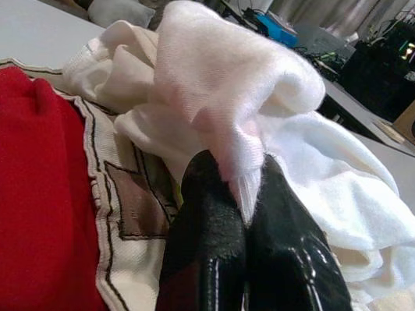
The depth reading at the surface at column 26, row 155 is 11.5 cm.
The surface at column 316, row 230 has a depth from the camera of 6.3 cm.
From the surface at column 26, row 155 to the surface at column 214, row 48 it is 8.0 cm.
